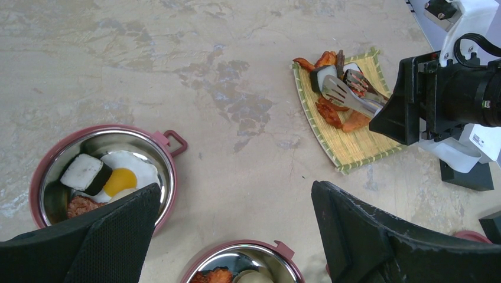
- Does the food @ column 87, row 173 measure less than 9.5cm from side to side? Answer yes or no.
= yes
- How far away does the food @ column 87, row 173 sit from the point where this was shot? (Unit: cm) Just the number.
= 30
